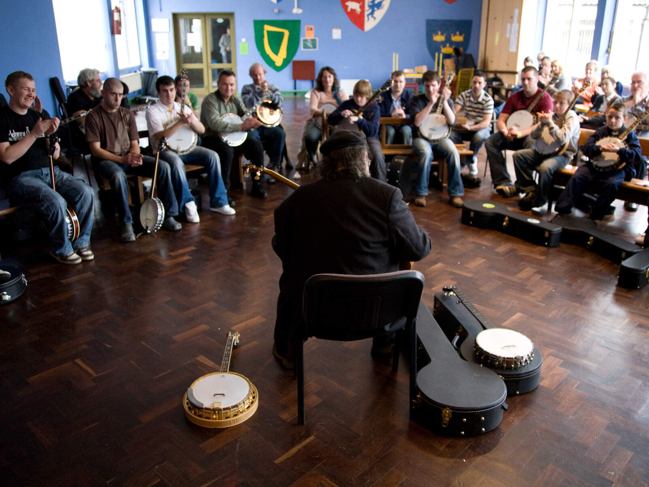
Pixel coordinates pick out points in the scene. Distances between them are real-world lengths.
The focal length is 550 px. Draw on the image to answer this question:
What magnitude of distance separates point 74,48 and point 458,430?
33.9ft

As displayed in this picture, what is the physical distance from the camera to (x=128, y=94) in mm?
13117

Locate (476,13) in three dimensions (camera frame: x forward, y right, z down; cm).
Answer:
(1361, 378, -574)

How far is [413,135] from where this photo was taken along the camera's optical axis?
598 cm

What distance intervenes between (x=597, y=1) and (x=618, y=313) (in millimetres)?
8756

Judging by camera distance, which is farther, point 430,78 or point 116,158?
point 430,78

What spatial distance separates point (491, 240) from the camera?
475 cm

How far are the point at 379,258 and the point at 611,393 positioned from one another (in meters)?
1.39

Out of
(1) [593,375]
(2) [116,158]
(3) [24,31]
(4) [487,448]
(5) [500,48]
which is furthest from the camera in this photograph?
(5) [500,48]

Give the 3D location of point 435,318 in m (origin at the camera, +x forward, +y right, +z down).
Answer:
(3.35, 0.68, 0.46)

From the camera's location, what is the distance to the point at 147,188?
547cm

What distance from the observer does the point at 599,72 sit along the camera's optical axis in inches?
388

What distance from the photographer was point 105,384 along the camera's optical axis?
9.07 feet

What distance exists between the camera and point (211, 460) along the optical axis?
89.6 inches

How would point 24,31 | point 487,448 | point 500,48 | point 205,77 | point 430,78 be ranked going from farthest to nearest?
point 205,77 → point 500,48 → point 24,31 → point 430,78 → point 487,448

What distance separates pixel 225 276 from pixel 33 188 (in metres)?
1.62

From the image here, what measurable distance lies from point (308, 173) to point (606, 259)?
3627 mm

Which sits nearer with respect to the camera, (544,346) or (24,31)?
(544,346)

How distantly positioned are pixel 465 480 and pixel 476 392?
1.28 ft

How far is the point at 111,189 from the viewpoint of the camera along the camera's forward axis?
513 cm

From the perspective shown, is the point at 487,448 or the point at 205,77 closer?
the point at 487,448

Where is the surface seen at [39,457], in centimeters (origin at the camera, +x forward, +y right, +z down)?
(228, -118, 89)

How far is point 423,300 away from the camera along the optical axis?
11.8 ft
